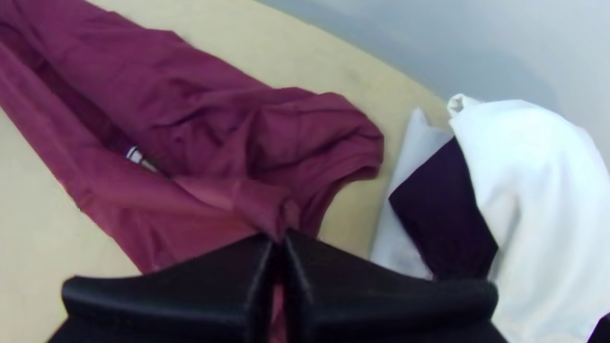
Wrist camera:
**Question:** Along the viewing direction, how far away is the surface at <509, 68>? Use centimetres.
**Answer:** Roughly 37.9 centimetres.

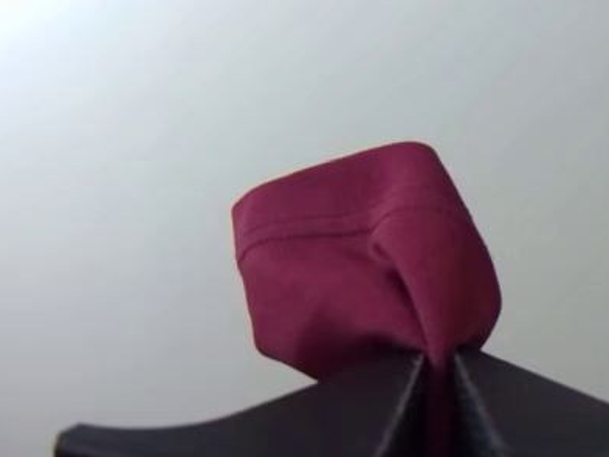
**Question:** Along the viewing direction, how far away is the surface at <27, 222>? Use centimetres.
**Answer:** Roughly 66.6 centimetres.

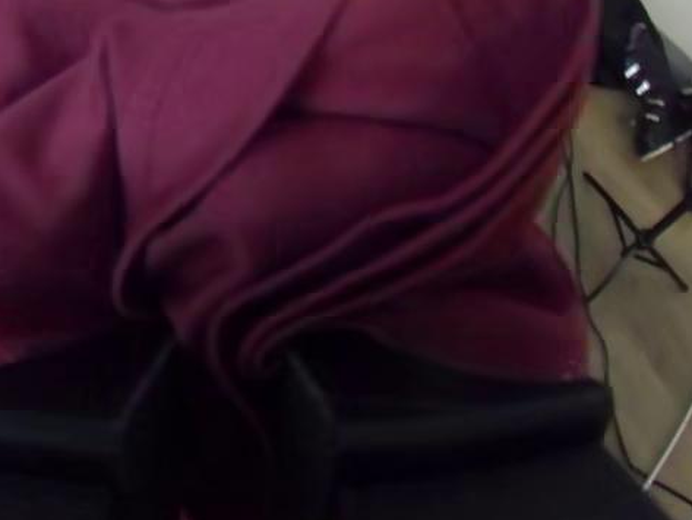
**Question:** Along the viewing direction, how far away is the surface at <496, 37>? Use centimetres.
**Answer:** Roughly 8.9 centimetres.

